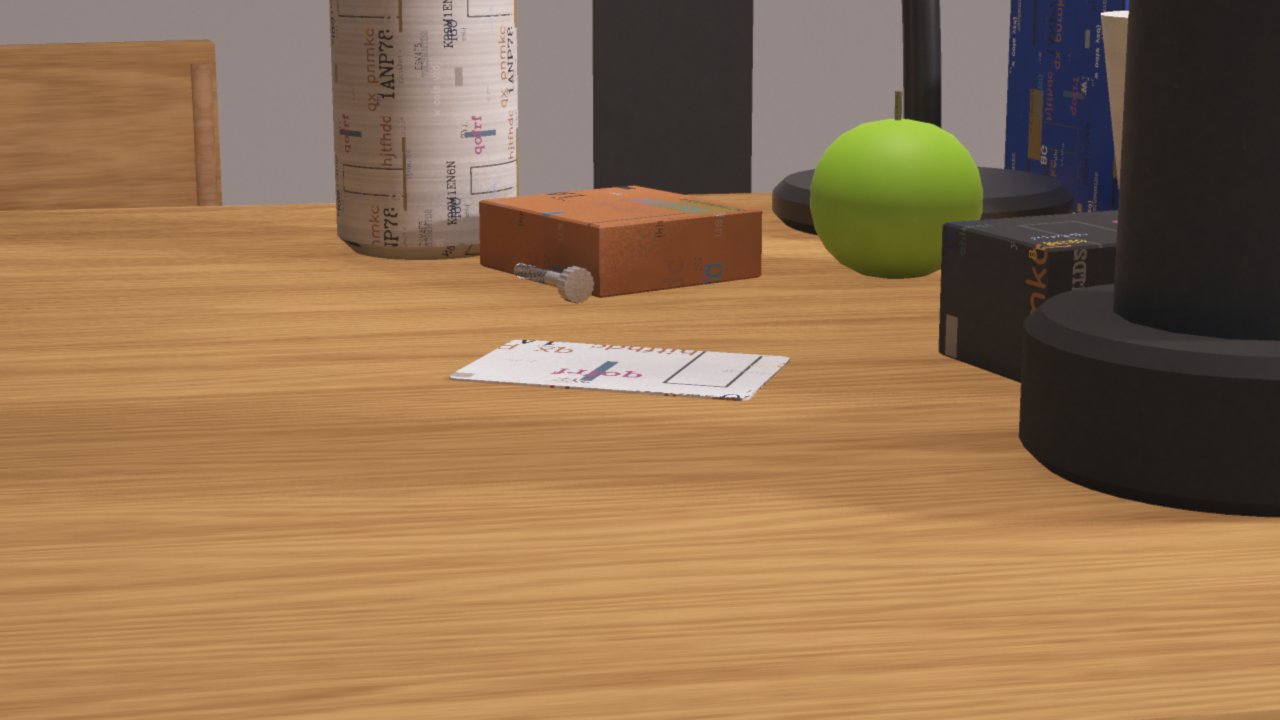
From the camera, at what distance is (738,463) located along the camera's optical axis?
0.466 m

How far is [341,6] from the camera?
734 mm

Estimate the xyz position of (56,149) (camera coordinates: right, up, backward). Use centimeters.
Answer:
(-76.1, 27.5, -259.1)

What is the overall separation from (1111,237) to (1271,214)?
0.393ft

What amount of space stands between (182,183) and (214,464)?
2279mm

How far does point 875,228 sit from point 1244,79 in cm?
26.1

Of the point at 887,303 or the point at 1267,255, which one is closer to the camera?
the point at 1267,255

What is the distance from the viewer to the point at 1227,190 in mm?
428

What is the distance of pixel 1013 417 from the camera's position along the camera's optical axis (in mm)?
509

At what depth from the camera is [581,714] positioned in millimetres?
319

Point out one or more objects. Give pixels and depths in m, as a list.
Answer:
- bolt (566, 282): 0.657 m

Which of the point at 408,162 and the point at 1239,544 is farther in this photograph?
the point at 408,162

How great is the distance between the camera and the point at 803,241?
78.9 centimetres

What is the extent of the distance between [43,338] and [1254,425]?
0.365 m

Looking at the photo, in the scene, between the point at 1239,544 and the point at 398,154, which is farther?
the point at 398,154

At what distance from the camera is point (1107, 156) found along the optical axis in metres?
0.836

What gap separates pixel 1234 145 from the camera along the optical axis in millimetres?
426

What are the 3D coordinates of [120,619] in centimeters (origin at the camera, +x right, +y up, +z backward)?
(-9.5, -4.7, -36.2)
